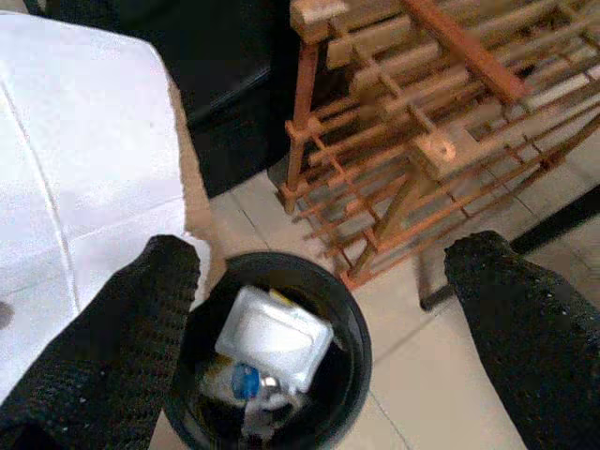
the white container how wide
No need to be exact. Tell me briefly.
Answer: 10 centimeters wide.
What's the end-to-end length of the white container? No need to be exact. Tell me briefly.
Answer: Roughly 15 centimeters at its longest.
